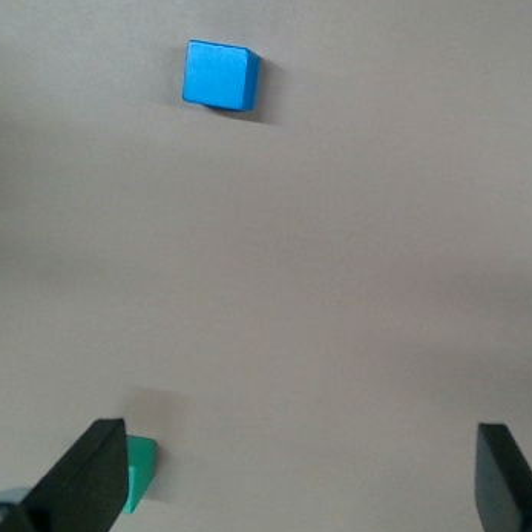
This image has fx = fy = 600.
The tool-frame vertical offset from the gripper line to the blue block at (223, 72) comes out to 0.14 metres up.
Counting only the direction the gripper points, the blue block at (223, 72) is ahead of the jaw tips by 0.33 metres.
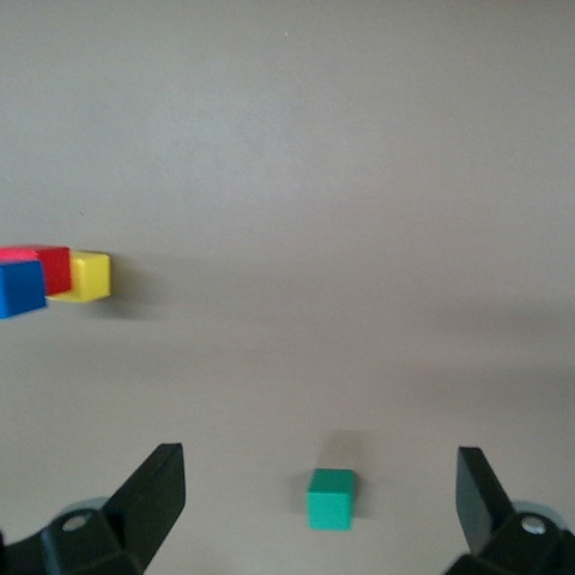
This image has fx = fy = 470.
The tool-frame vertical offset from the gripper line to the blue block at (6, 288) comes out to 0.03 metres up.
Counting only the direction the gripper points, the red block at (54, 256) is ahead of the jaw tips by 0.33 metres.
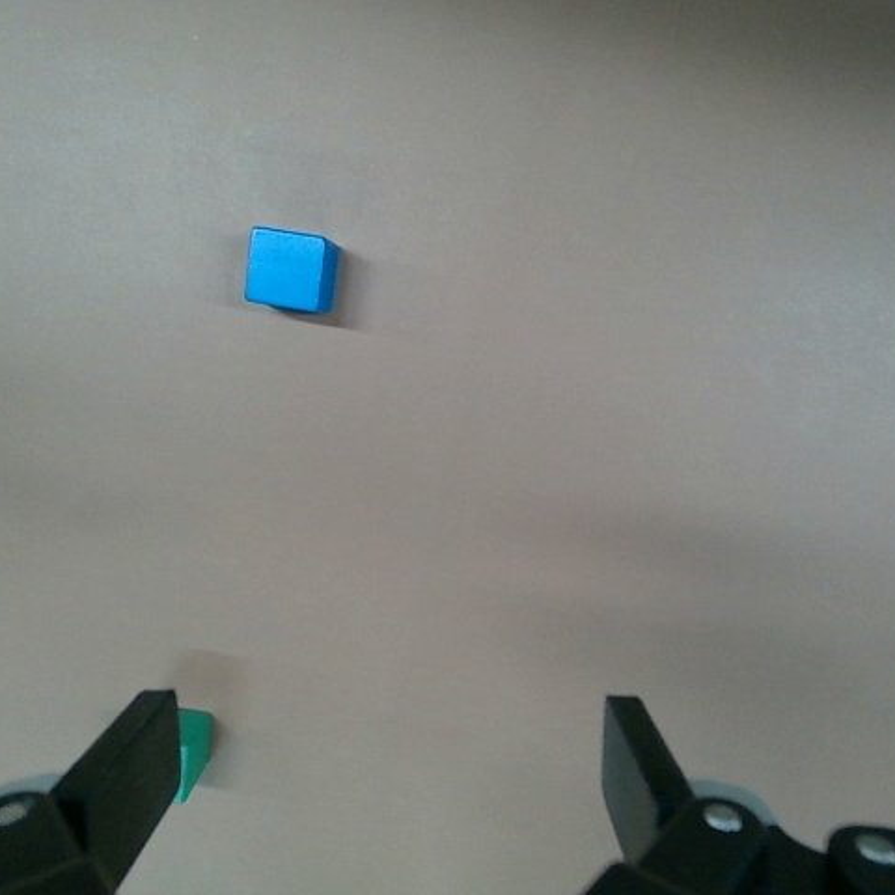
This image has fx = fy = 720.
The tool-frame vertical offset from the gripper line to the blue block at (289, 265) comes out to 0.14 metres up.
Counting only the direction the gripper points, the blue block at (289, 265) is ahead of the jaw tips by 0.33 metres.
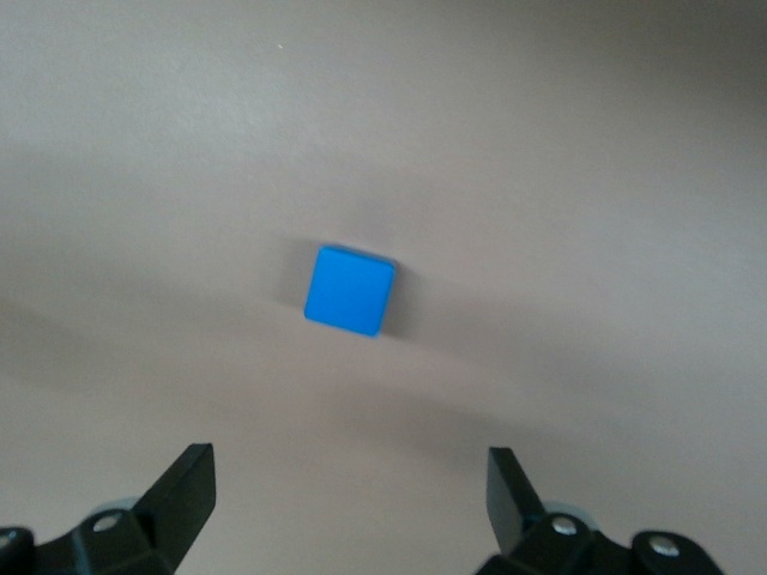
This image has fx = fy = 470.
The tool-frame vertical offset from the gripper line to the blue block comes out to 0.04 metres up.
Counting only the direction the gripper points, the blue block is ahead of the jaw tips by 0.14 metres.
